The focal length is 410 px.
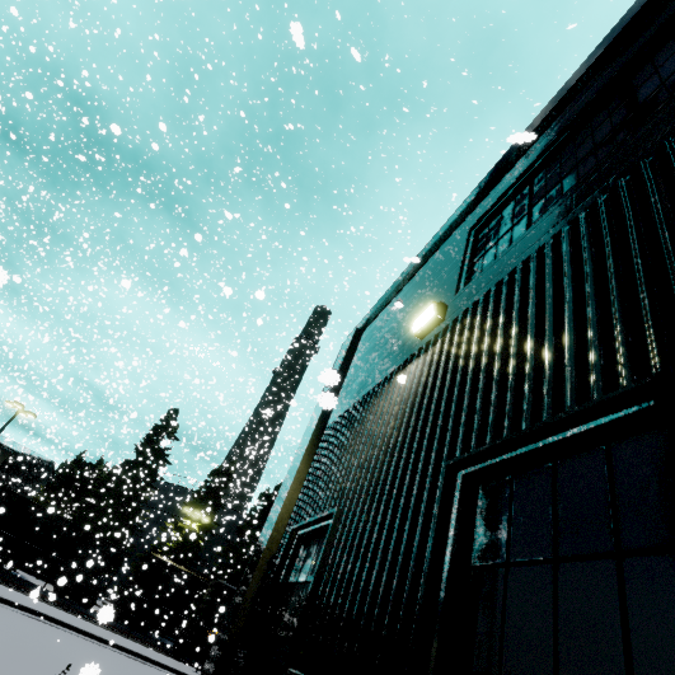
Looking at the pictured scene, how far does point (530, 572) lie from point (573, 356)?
4.18 feet

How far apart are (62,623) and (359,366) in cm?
1968

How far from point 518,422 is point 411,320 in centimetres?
355

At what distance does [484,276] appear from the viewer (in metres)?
4.54

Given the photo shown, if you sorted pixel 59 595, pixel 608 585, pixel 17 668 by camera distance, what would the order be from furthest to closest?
pixel 59 595 → pixel 17 668 → pixel 608 585

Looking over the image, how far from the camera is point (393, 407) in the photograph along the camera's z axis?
4.84m

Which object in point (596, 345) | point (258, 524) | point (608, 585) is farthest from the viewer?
point (258, 524)

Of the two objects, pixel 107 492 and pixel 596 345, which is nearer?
pixel 596 345

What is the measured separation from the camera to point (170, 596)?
2910 cm

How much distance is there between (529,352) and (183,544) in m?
41.5

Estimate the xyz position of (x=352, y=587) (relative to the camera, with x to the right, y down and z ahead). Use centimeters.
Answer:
(12, 214, 337)

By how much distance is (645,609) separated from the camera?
1.62 metres

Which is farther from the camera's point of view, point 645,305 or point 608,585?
point 645,305

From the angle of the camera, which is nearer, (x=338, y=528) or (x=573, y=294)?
(x=573, y=294)

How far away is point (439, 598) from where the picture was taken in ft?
8.19

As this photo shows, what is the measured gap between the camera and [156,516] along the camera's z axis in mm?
42535

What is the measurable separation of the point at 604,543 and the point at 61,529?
113 feet

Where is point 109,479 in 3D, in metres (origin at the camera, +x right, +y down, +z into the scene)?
(-23.72, 14.87, 40.29)

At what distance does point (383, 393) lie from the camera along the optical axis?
5.47 m

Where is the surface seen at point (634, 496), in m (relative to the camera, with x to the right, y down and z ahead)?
(1.36, 0.74, 1.92)

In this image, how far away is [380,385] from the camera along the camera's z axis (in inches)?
226

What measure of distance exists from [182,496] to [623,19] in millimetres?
49078

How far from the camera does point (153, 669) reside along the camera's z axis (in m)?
17.8
